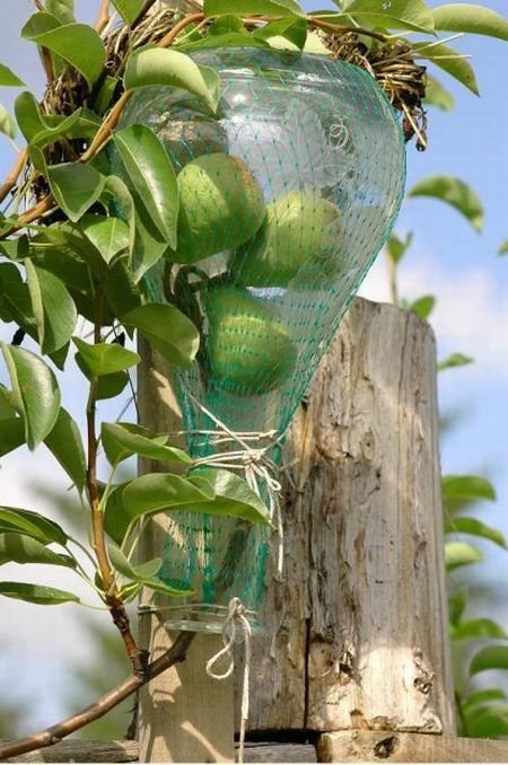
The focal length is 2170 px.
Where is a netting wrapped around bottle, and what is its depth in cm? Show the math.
Pixel: (263, 270)
Endpoints: (204, 626), (299, 58)
Size in the image = √((299 - 204)² + (626 - 58)²) = 576 px
Actual size ≈ 28.7 cm
Depth = focal length × actual size / size in the image = 2170 × 28.7 / 576 = 108.1 cm
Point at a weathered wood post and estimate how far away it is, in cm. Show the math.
Pixel: (361, 547)
Endpoints: (344, 757), (382, 307)
Size in the image = √((382 - 344)² + (757 - 307)²) = 452 px
Actual size ≈ 26.7 cm
Depth = focal length × actual size / size in the image = 2170 × 26.7 / 452 = 128.2 cm
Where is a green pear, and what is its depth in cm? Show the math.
Pixel: (216, 207)
Endpoints: (193, 262), (236, 157)
Size in the image = √((236 - 193)² + (262 - 157)²) = 113 px
Actual size ≈ 5.5 cm
Depth = focal length × actual size / size in the image = 2170 × 5.5 / 113 = 105.6 cm
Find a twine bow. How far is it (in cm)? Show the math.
Pixel: (248, 464)
Endpoints: (187, 392), (282, 568)
Size in the image = √((282 - 187)² + (568 - 392)²) = 200 px
Actual size ≈ 9.9 cm
Depth = focal length × actual size / size in the image = 2170 × 9.9 / 200 = 107.4 cm
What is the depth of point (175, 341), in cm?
105.4
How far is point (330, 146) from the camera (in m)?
1.081
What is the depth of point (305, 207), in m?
1.066
